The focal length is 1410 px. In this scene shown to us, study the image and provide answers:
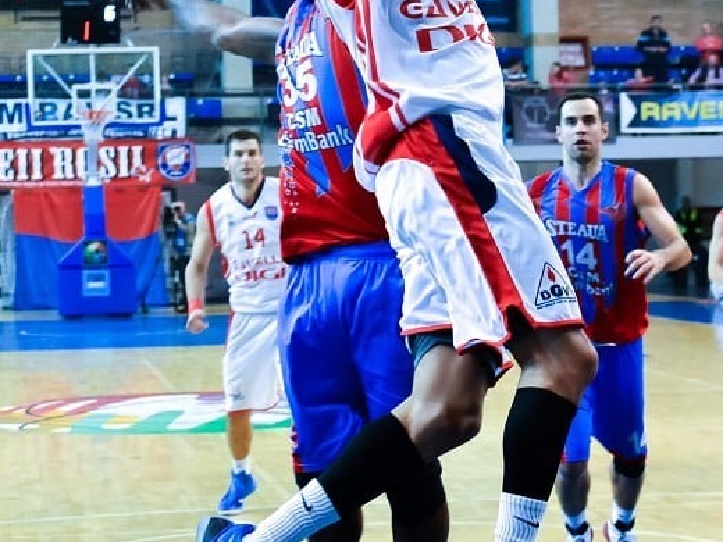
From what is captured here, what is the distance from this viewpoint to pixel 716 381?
12.1 m

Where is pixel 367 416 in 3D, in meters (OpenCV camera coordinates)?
(0.02, 0.40, 3.90)

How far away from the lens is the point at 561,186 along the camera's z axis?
5868mm

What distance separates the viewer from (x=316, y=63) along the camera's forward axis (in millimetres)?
3963

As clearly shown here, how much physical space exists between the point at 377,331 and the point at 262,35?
1.12m

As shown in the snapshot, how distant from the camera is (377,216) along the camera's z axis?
12.8 ft

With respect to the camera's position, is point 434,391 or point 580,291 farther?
point 580,291

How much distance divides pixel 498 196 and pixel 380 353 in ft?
2.26

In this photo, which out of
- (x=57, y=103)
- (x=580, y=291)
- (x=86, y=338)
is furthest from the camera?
(x=57, y=103)

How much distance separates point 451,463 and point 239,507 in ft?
5.23

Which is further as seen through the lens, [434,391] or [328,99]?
[328,99]

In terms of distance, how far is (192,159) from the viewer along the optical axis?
22.0 meters

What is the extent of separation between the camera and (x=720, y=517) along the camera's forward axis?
21.3 feet

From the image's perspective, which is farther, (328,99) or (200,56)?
(200,56)

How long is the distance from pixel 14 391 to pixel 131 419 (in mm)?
2242

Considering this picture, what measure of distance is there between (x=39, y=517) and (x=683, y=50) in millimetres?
21931

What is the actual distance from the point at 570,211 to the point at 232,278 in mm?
2422

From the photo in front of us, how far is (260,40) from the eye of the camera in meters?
4.38

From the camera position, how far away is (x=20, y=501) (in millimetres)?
7240

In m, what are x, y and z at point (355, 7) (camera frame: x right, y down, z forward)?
(-0.02, -0.65, 3.47)

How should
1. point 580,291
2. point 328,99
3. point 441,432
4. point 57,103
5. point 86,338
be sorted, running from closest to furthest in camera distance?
point 441,432
point 328,99
point 580,291
point 86,338
point 57,103

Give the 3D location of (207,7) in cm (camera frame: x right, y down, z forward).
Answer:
(-49, -84, 447)

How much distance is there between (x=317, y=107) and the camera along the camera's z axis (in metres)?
3.94
